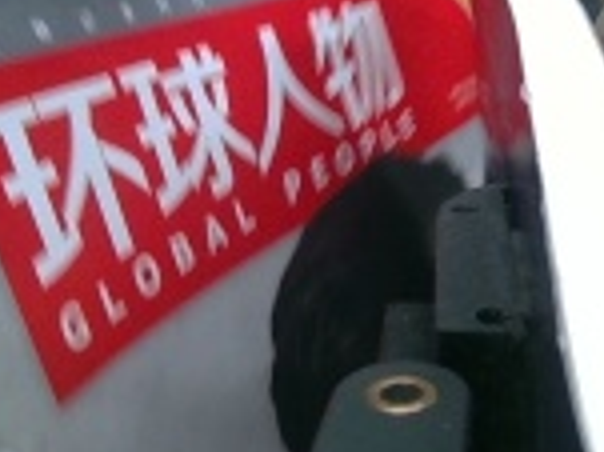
real distance the red-titled magazine at 190,158 to point 214,222:
0.013 metres
depth at the red-titled magazine at 190,158:
0.168 metres
lens-to-point 390,174 distance:
0.222 metres
